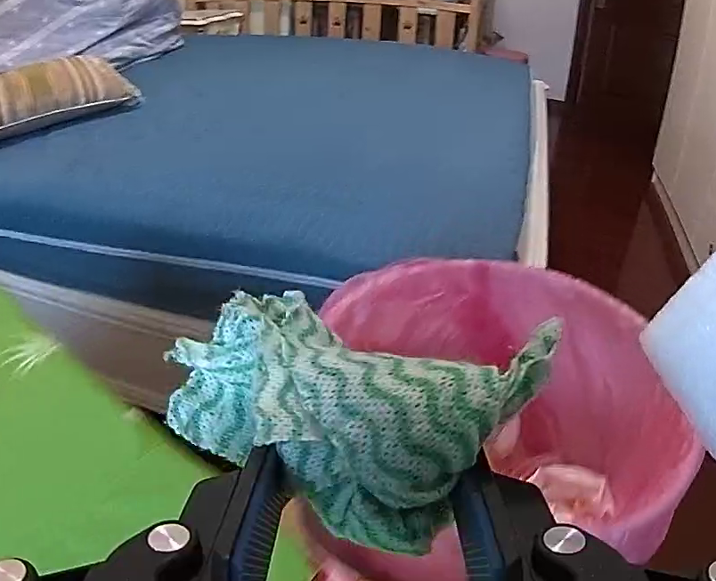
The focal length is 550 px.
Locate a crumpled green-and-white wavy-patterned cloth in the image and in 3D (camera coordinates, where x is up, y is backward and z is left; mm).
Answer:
(365, 415), at (-22, -97, -1)

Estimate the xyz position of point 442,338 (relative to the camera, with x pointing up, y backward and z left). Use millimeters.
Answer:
(-35, -402, -62)

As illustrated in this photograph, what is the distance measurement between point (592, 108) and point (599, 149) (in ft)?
1.71

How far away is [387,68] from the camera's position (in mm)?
1624

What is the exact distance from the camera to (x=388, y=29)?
2.86 meters

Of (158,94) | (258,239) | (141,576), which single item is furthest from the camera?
(158,94)

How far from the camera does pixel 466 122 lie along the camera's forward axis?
1188 millimetres

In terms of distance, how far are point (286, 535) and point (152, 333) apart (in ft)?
2.32

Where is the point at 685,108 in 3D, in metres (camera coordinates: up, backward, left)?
(0.816, -2.029, -1.444)

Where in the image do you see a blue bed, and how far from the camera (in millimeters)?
[240,157], 934 millimeters

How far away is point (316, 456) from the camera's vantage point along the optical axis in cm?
10.0

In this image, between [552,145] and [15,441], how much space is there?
313.5 cm

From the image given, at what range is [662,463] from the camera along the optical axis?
10.40 inches

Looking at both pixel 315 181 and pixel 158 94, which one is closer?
pixel 315 181

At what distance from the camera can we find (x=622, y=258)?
6.366 feet

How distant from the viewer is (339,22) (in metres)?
2.88

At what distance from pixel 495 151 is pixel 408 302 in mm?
772

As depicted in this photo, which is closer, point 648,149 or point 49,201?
point 49,201

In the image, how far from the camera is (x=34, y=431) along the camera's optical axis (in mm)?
266
